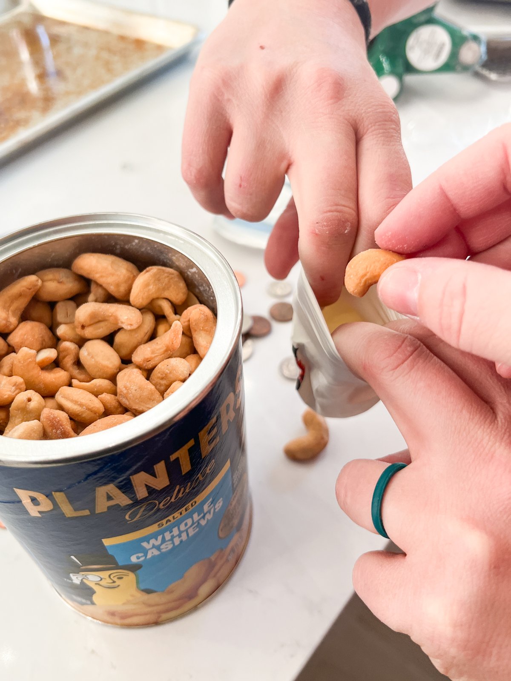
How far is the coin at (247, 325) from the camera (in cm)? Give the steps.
Endpoints: (245, 313), (242, 335)
True span ≈ 2.5 cm
Span in pixels = √((245 - 242)² + (335 - 313)²) = 22 px
Focal length ≈ 540 px
Depth = focal length · true span / span in pixels = 540 · 2.5 / 22 = 61.4 cm
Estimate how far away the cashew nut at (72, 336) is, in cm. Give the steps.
Endpoints: (62, 323), (78, 346)
True span ≈ 2.0 cm
Span in pixels = √((78 - 62)² + (346 - 323)²) = 28 px
Depth = focal length · true span / span in pixels = 540 · 2.0 / 28 = 38.6 cm
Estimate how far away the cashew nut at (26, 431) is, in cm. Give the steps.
Endpoints: (3, 434), (43, 434)
True span ≈ 2.2 cm
Span in pixels = 43 - 3 = 40 px
Depth = focal length · true span / span in pixels = 540 · 2.2 / 40 = 29.7 cm
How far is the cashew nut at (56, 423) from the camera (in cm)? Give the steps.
Endpoints: (42, 410), (76, 435)
True span ≈ 2.4 cm
Span in pixels = √((76 - 42)² + (435 - 410)²) = 42 px
Depth = focal length · true span / span in pixels = 540 · 2.4 / 42 = 30.9 cm
